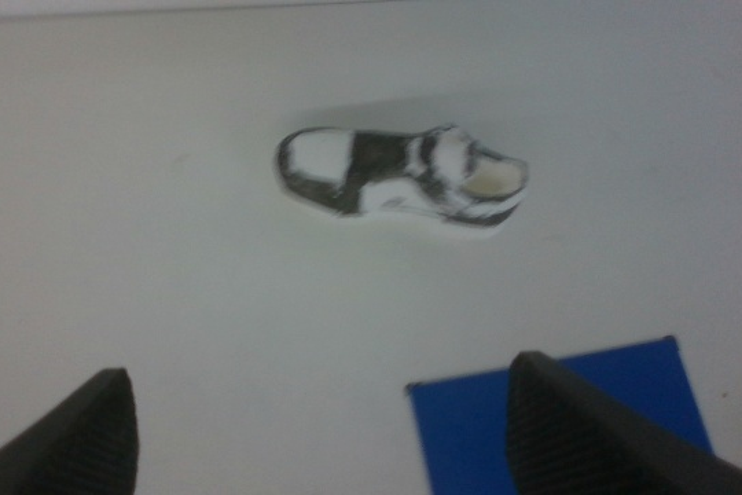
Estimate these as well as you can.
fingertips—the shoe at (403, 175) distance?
282 millimetres.

